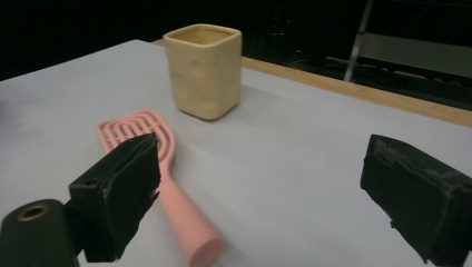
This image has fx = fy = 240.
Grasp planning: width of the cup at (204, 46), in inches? 3.8 inches
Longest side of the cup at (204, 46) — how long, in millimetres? Best guess, 139 millimetres.
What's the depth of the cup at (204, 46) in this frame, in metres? Approximately 0.278 metres.
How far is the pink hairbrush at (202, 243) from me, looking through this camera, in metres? Approximately 0.170 metres.
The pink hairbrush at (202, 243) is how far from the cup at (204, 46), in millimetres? Looks like 208 millimetres.
